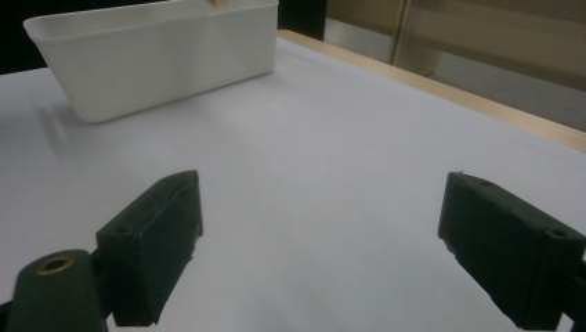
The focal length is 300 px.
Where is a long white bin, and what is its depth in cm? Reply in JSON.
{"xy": [134, 57], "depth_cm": 32.5}
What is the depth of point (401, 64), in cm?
177.8
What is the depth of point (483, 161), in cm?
29.5
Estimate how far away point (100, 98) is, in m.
0.326
